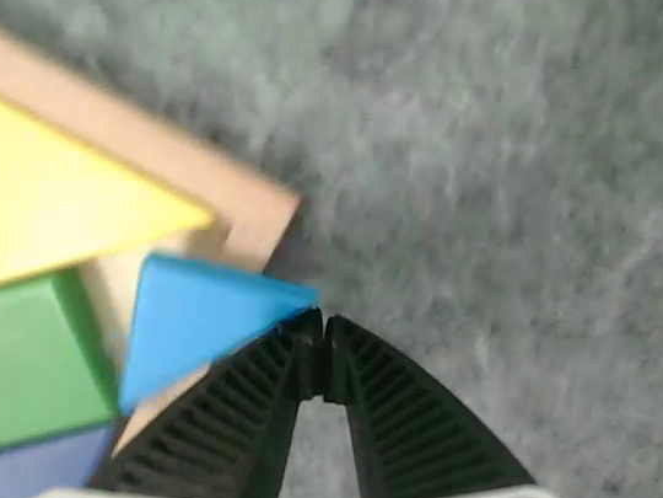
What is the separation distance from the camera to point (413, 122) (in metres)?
0.115

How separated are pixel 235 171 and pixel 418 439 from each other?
60 mm

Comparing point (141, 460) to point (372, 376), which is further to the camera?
point (372, 376)

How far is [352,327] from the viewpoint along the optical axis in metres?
0.118

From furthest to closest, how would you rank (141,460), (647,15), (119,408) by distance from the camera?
(119,408) > (647,15) > (141,460)

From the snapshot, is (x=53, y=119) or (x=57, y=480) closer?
(x=53, y=119)

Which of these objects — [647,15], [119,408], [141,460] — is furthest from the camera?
[119,408]

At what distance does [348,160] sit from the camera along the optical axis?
118 millimetres

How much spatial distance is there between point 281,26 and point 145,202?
4.4 cm

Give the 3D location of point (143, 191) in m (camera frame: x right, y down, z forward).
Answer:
(-0.037, -0.011, 0.110)

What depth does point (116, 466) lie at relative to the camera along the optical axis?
84 millimetres

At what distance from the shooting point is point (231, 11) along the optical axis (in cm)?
10.9

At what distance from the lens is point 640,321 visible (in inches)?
5.06

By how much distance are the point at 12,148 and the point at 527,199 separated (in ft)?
0.342

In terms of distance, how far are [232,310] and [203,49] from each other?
0.172ft

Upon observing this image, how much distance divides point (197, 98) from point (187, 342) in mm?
49

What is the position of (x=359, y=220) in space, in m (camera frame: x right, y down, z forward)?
(0.006, -0.006, 0.122)

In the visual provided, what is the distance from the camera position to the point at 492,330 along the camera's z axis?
0.130 m

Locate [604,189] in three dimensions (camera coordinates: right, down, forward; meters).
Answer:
(0.059, -0.013, 0.119)

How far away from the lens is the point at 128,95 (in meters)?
0.115

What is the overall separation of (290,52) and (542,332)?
84mm

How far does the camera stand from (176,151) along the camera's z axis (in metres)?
0.110

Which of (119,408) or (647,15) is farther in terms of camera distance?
(119,408)
